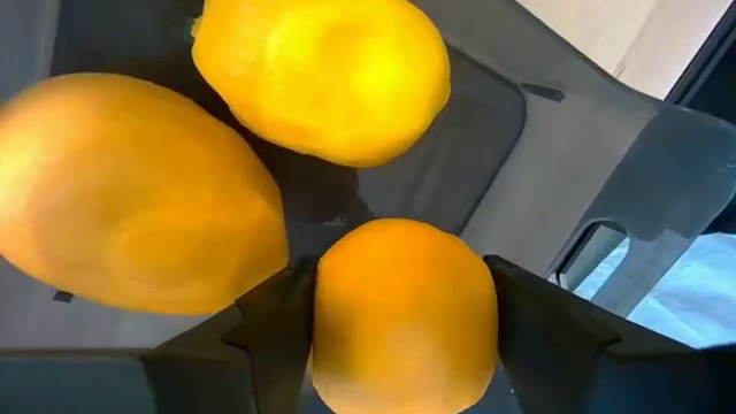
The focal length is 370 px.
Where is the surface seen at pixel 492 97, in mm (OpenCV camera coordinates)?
(55, -51, 168)

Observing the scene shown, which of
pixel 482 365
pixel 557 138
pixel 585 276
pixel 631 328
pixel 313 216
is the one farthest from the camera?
pixel 585 276

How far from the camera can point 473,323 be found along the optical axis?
85 millimetres

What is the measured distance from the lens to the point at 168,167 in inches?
3.26

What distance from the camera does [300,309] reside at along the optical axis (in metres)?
0.083

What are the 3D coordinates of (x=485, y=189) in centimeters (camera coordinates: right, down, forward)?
(6.1, -1.1, 19.6)

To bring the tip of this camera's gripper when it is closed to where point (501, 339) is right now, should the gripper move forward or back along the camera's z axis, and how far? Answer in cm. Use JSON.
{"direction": "back", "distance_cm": 1.8}

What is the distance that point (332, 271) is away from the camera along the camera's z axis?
0.090 metres

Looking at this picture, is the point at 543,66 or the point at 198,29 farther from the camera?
the point at 543,66

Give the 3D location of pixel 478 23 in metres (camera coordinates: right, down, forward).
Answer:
(0.043, -0.075, 0.148)

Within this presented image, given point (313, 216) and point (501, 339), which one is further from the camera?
point (313, 216)

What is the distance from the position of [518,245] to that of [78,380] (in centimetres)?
23.0

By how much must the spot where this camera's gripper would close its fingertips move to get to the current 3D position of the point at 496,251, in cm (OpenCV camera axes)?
(6.6, 0.6, 11.6)

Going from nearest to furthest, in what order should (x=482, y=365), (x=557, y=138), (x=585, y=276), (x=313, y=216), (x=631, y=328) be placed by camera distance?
(x=631, y=328), (x=482, y=365), (x=313, y=216), (x=557, y=138), (x=585, y=276)

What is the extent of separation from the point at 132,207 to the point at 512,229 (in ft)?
0.645

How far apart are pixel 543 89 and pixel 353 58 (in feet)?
0.422

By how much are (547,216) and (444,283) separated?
0.171 meters

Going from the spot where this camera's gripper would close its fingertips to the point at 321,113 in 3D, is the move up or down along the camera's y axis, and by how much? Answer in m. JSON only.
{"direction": "up", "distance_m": 0.042}

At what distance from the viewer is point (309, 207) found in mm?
160

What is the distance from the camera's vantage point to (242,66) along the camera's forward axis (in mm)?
82

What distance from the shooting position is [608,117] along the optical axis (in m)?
0.205

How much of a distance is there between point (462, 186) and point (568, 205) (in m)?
0.087

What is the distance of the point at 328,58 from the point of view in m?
0.083

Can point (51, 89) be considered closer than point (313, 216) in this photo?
Yes

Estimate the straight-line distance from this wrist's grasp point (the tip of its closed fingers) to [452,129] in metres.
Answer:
0.086

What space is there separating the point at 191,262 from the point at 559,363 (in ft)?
0.272

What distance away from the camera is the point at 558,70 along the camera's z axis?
0.175 meters
